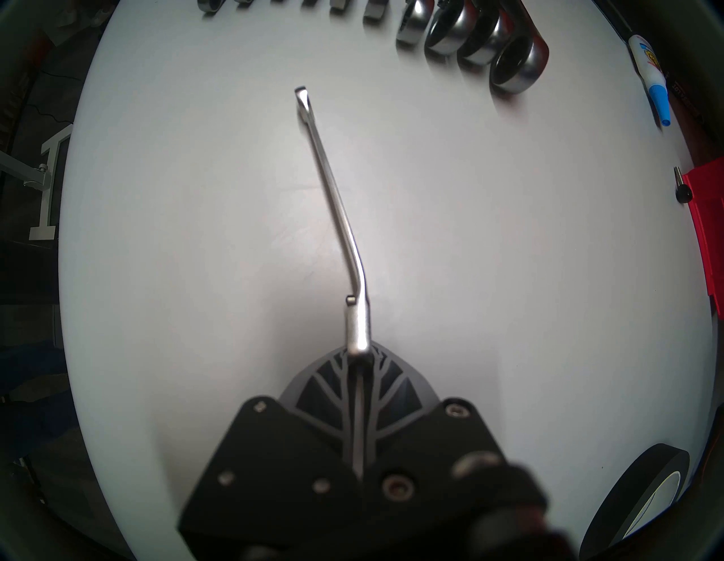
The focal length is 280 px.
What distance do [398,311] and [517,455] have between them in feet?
0.316

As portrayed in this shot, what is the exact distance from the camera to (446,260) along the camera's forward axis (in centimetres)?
12.5

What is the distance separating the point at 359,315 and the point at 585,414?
13.9 centimetres

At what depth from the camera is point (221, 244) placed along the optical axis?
0.382ft

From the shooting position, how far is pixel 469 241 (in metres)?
0.127

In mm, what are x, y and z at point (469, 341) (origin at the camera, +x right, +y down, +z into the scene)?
(52, 29, 124)

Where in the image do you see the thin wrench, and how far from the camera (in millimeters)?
(336,204), 120 millimeters

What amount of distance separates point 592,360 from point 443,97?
0.161 m

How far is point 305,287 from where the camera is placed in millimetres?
119

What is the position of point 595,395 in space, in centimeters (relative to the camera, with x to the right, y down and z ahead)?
(13.2, 6.5, 12.8)

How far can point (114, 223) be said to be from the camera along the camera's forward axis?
113mm

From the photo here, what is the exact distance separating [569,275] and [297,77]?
0.562 feet

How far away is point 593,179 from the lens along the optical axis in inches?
5.46

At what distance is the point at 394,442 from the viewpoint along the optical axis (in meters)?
0.064

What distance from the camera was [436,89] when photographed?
0.435 ft

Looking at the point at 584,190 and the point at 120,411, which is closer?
the point at 120,411
